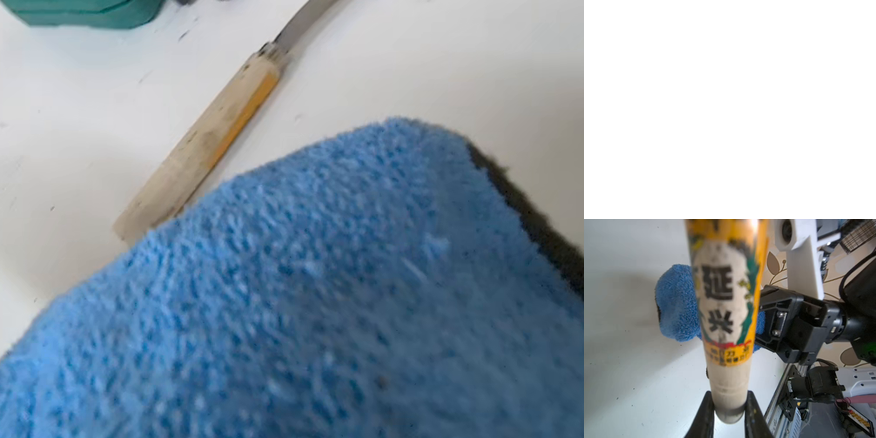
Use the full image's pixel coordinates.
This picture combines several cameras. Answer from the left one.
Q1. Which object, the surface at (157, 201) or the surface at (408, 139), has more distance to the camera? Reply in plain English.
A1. The surface at (157, 201) is further away.

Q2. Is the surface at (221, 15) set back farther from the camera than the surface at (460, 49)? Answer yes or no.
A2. Yes

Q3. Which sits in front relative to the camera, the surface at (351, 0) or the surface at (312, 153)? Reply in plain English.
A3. The surface at (312, 153) is the nearer one.

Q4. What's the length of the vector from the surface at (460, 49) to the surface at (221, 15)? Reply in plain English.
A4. 16.2 centimetres

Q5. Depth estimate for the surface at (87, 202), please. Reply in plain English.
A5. That's 37.1 centimetres.

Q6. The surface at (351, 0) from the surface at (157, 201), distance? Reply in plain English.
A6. Roughly 15.8 centimetres.

